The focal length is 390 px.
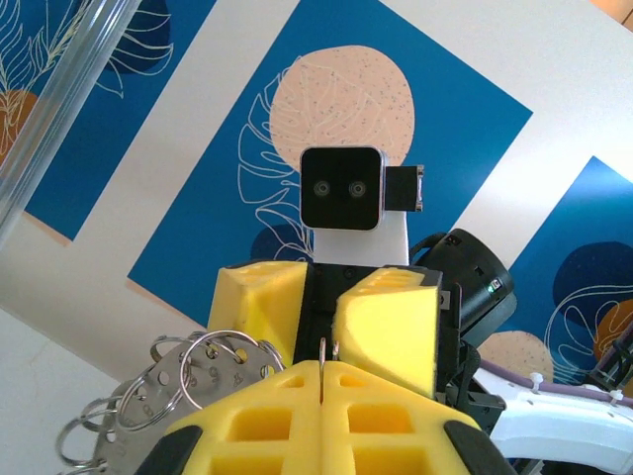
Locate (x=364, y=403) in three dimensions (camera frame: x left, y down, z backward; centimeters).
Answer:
(-0.9, 3.1, -7.1)

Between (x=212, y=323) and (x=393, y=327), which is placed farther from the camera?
(x=212, y=323)

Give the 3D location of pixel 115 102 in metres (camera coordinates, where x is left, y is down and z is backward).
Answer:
(0.336, -0.224, -0.642)

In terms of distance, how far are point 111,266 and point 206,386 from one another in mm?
647

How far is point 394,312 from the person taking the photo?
4.37 inches

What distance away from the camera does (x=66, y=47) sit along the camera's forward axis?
59.6 cm

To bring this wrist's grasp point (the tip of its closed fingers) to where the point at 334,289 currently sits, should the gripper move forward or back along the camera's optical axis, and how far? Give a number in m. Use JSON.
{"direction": "forward", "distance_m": 0.095}

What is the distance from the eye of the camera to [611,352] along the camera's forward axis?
2.181 ft

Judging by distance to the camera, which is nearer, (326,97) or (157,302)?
(326,97)

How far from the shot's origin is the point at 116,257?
2.215ft

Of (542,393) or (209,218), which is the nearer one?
(542,393)

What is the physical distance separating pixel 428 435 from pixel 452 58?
0.68 metres

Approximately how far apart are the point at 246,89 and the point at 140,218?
0.928ft

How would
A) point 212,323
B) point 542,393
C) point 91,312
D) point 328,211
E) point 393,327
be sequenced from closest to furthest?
point 393,327 → point 212,323 → point 328,211 → point 542,393 → point 91,312

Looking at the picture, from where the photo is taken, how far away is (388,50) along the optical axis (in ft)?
2.06

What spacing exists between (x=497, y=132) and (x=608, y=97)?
0.19m

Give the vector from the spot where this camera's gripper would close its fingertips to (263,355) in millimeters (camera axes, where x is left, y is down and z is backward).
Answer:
(18, 2, -26)

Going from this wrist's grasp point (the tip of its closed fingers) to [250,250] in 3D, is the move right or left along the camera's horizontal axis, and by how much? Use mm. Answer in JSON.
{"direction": "left", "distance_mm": 116}

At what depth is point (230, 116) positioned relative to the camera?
64.3 cm

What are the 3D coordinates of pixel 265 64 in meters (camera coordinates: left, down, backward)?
(0.084, -0.281, -0.632)

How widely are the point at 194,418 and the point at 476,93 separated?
685 mm

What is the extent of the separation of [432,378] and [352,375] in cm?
4.4

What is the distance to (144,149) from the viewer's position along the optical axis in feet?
2.14

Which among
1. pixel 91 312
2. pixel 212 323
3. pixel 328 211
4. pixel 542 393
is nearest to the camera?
pixel 212 323

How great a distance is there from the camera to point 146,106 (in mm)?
643

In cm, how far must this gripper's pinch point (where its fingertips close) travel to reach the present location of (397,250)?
11.4

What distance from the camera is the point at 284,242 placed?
667mm
